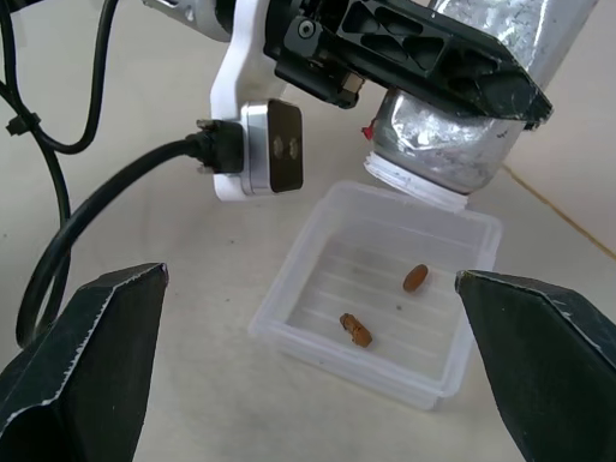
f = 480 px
In this image, the depth of the jar at (442, 142) is roughly 16.2 cm.
Looking at the surface at (209, 165) and the surface at (268, 355), what sits nearer the lens is the surface at (209, 165).
The camera is separated from the box at (377, 299) by 27.3 cm.
